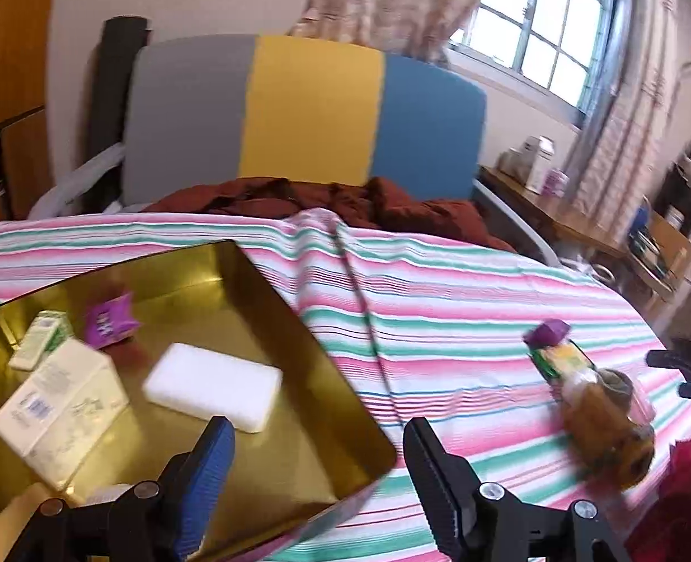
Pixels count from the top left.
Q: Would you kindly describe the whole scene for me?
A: A table covered with a striped pink, green and white cloth holds a gold-coloured box with several items inside and a small cluster of objects to the right. Behind it is a seat with a grey, yellow and blue backrest and a reddish-brown cloth on it. A window with patterned curtains is in the background, and dark gripper fingers are visible at the bottom.
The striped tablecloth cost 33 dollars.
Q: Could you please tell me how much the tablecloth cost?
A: The tablecloth cost 33 dollars.
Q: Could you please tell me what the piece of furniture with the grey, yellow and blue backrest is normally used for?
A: Sitting on
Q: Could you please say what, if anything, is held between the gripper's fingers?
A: Nothing
Q: Which lies at the greater depth: the white block near (213, 386) or the wooden side table near (566, 218)?
A: Seen from the camera, of the white block near (213, 386) and the wooden side table near (566, 218) the further one is the wooden side table.
